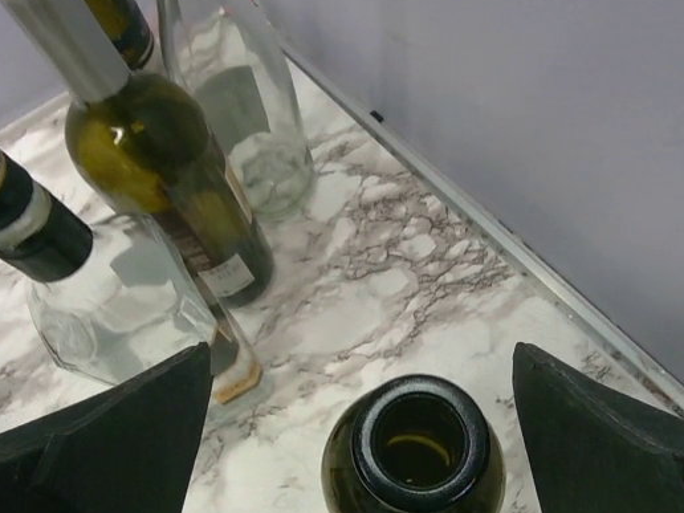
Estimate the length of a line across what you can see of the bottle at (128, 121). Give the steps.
True size: about 6.5 cm
Opposite edges: (80, 170), (169, 81)
Size in the image = sqrt((169 - 80)^2 + (170 - 81)^2) = 126 px
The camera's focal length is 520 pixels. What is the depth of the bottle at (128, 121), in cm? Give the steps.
Depth = focal length * true size / size in the image = 520 * 6.5 / 126 = 26.8 cm
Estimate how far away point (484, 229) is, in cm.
46.6
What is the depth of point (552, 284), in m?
0.44
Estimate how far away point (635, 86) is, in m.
0.29
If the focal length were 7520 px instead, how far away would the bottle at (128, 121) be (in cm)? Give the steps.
Depth = focal length * true size / size in the image = 7520 * 6.5 / 126 = 387.9 cm
